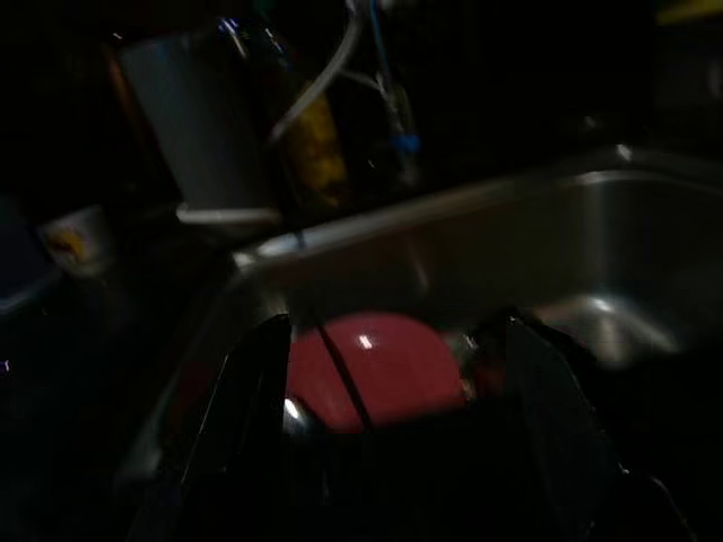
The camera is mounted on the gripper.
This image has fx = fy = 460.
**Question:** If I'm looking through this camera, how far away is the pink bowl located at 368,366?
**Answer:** I'd say 48.7 cm.

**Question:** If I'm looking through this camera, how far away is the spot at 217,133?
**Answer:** I'd say 52.9 cm.

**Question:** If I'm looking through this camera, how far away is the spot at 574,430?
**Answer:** I'd say 7.7 cm.

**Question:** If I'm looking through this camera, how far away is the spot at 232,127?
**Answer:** I'd say 53.7 cm.

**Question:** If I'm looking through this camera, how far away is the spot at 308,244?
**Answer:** I'd say 57.8 cm.

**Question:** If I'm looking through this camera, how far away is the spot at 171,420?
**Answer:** I'd say 33.3 cm.

